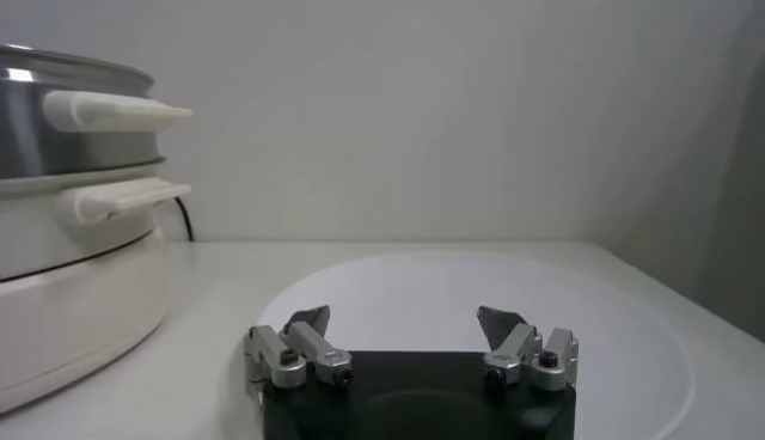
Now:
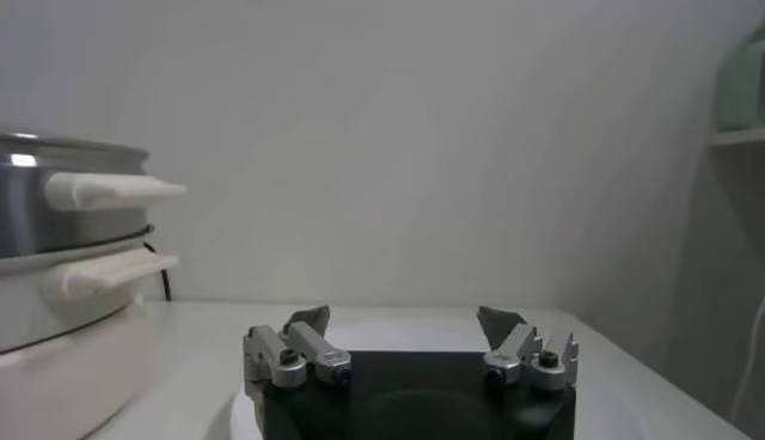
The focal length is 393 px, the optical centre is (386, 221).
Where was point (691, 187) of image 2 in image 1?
[742, 111]
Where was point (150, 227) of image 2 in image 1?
[162, 158]
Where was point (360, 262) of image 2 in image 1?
[379, 199]
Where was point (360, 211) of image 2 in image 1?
[378, 145]
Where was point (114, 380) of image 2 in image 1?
[139, 307]
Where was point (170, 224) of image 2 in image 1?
[186, 159]
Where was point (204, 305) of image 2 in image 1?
[226, 244]
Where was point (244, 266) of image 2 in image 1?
[262, 204]
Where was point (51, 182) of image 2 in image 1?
[49, 98]
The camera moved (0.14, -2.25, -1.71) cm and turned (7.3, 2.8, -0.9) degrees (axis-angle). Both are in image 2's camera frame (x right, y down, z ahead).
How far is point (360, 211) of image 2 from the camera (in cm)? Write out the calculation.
Match in image 1: (378, 145)
Lens distortion: small
Corrected for the turn = (378, 145) rotated by (-7.3, -2.8, 0.9) degrees = (360, 196)
Disparity in y = 196 - 211 = -15 px
Pixels from centre = 196 - 221 = -25 px
Depth = (focal length × move down - pixels from centre × move ahead) / disparity = (393 × (-2.25) - (-25) × (-1.71)) / (-15) = (-884.25 - 42.75) / (-15) = -927 / (-15) = 61.8 cm
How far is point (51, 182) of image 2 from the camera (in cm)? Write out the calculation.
Match in image 1: (49, 98)
Lens distortion: small
Corrected for the turn = (49, 98) rotated by (-7.3, -2.8, 0.9) degrees = (28, 142)
Disparity in y = 142 - 182 = -40 px
Pixels from centre = 142 - 221 = -79 px
Depth = (focal length × move down - pixels from centre × move ahead) / disparity = (393 × (-2.25) - (-79) × (-1.71)) / (-40) = (-884.25 - 135.09) / (-40) = -1019.34 / (-40) = 25.5 cm
